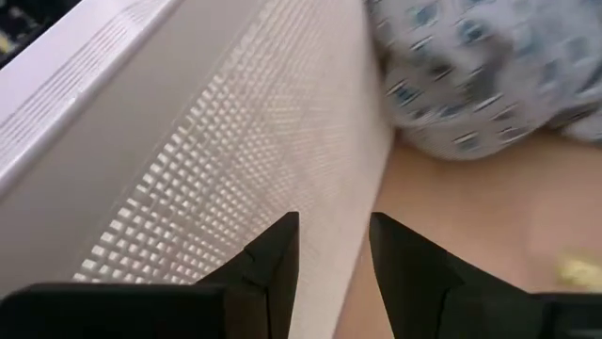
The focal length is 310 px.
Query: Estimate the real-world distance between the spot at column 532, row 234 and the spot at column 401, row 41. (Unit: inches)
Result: 6.3 inches
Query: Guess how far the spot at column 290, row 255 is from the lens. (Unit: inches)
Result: 3.3 inches
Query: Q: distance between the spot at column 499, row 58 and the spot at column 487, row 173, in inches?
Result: 4.1 inches
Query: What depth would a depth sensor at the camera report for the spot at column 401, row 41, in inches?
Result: 7.6 inches
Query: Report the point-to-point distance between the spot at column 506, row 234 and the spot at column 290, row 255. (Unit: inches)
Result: 8.0 inches
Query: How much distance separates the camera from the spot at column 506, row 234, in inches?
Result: 8.6 inches
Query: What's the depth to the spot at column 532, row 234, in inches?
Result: 8.3 inches
